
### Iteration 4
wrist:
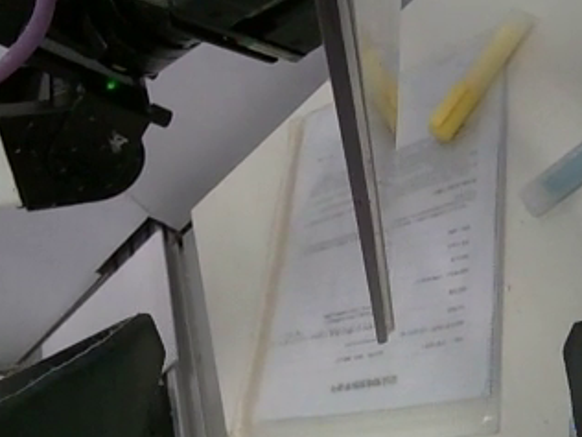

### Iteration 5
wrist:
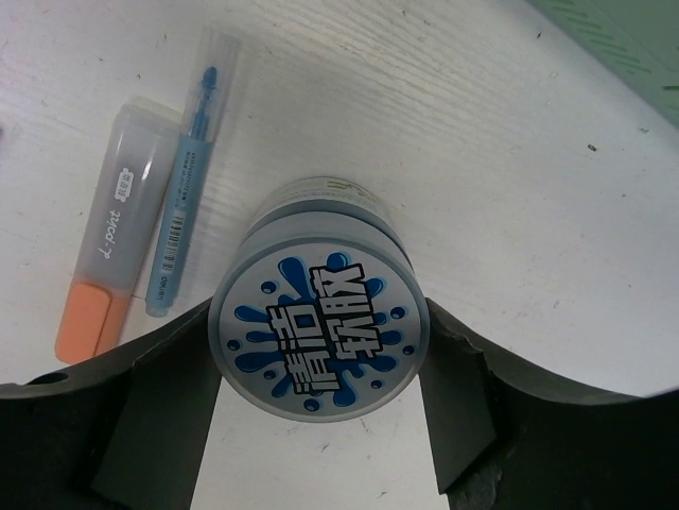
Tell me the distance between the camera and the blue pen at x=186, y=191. Around 16.3 cm
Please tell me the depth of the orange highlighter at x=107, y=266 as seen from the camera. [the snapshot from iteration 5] Around 16.9 cm
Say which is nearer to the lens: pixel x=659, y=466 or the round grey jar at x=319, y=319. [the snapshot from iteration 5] Pixel x=659, y=466
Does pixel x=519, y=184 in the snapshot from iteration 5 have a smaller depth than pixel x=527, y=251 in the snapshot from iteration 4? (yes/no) Yes
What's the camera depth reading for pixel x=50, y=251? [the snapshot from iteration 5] Around 17.8 cm
